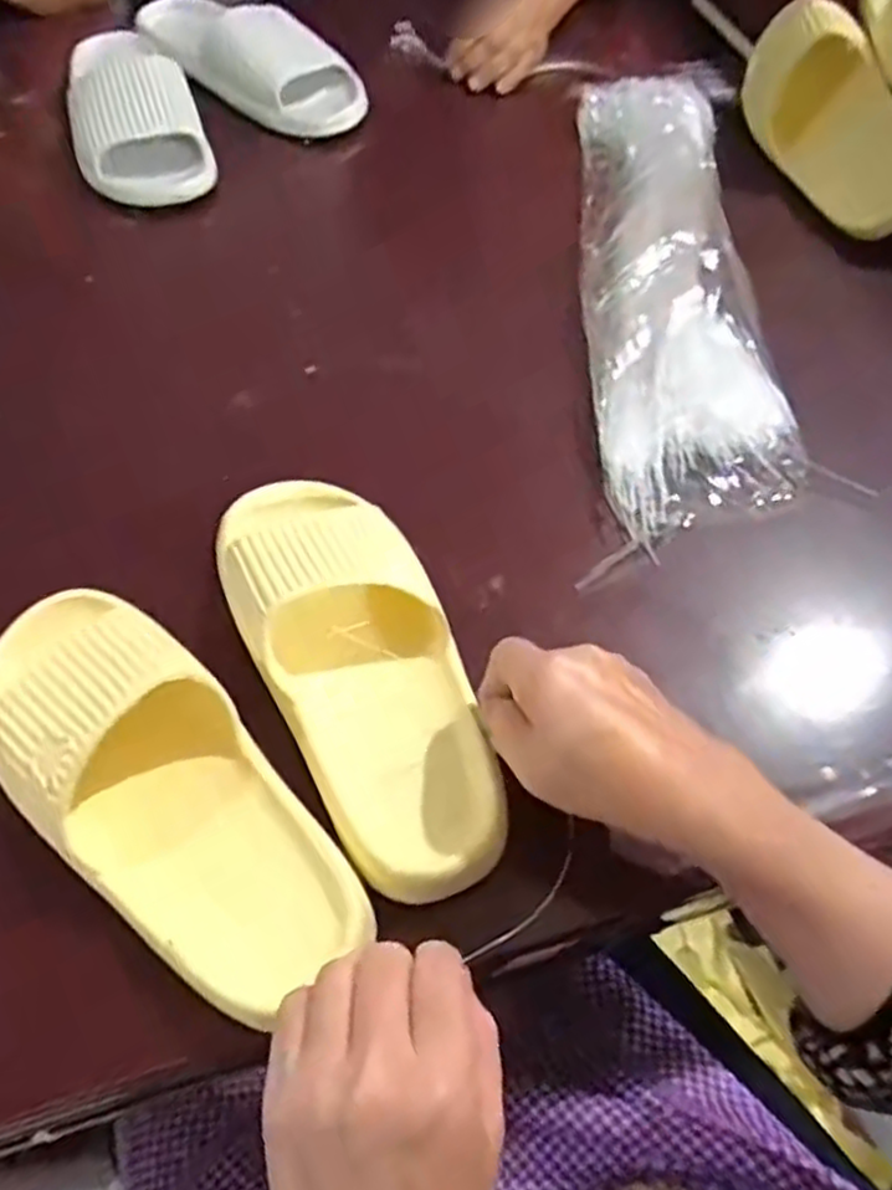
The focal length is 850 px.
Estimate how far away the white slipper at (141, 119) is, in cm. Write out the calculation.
Edges: (134, 32), (134, 207)
Real size across the line of sight ≈ 15.7 cm
Size in the image = 207 − 32 = 175 px
Distance from the camera = focal length × real size / size in the image = 850 × 15.7 / 175 = 76.3 cm
